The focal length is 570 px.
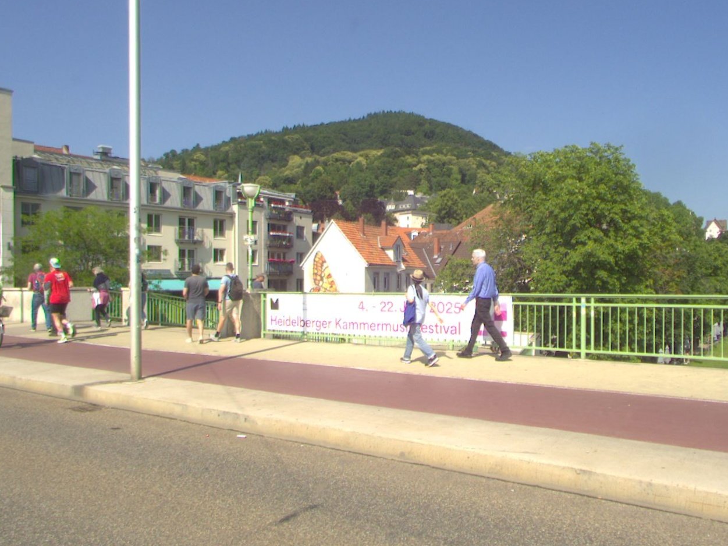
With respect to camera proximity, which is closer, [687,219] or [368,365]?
[368,365]

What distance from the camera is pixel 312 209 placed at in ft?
212

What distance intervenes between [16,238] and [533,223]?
1437 inches

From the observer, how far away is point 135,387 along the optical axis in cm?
767

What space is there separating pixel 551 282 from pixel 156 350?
848 inches

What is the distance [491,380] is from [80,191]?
47210mm

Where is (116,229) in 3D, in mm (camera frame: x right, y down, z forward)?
(-17147, -2874, 41213)

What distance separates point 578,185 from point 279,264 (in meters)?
37.6

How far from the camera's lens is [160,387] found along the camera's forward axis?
7625 mm

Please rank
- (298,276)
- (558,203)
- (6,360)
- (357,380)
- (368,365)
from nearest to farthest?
(357,380)
(368,365)
(6,360)
(558,203)
(298,276)

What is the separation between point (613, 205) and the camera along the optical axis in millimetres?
28219

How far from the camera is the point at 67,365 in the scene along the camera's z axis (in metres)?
9.80

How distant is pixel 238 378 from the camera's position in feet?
26.6

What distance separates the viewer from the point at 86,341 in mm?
13147

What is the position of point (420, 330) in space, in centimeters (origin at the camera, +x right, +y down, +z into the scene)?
(90, 88, 895)

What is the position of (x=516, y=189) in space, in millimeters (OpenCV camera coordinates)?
(10063, -5290, 37028)

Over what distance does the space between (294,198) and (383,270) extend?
16.7m

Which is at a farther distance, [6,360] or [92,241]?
[92,241]

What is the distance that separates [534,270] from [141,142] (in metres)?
29.1

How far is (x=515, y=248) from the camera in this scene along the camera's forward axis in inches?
1277

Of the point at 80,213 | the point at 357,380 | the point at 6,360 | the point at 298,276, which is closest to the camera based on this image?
the point at 357,380

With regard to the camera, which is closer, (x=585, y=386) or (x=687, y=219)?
(x=585, y=386)

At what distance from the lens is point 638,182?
27.8m
